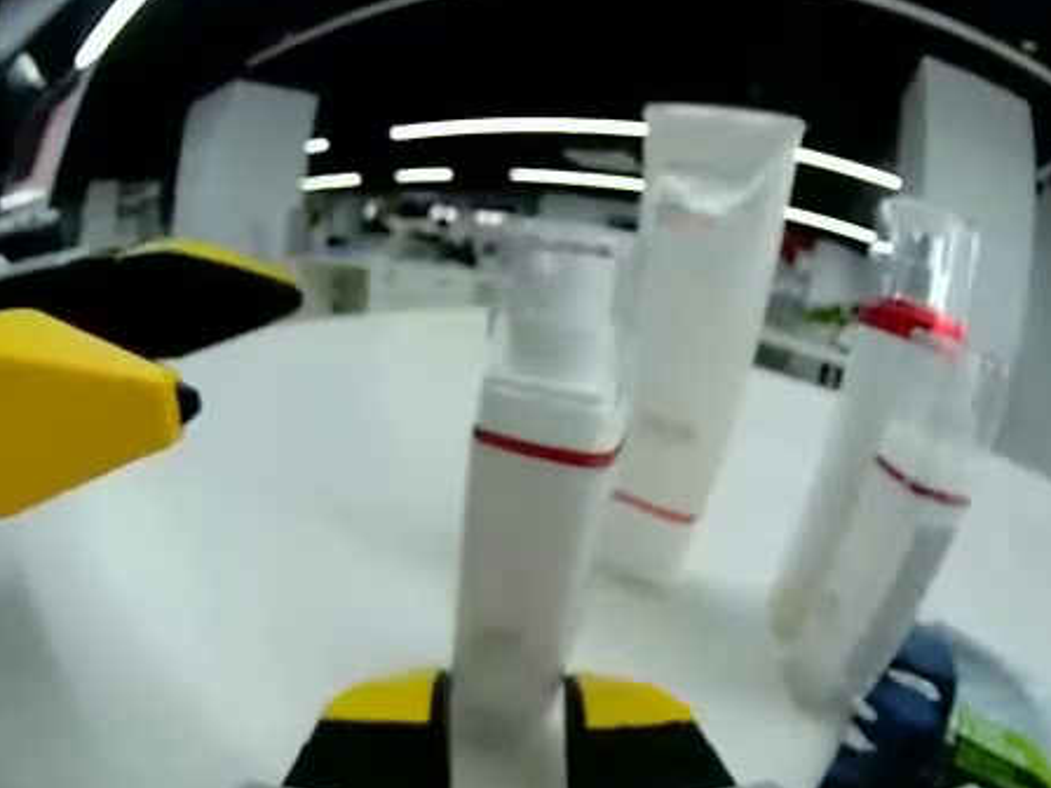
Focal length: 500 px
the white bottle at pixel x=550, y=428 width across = 2.6 centimeters
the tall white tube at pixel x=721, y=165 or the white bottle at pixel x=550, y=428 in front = the white bottle
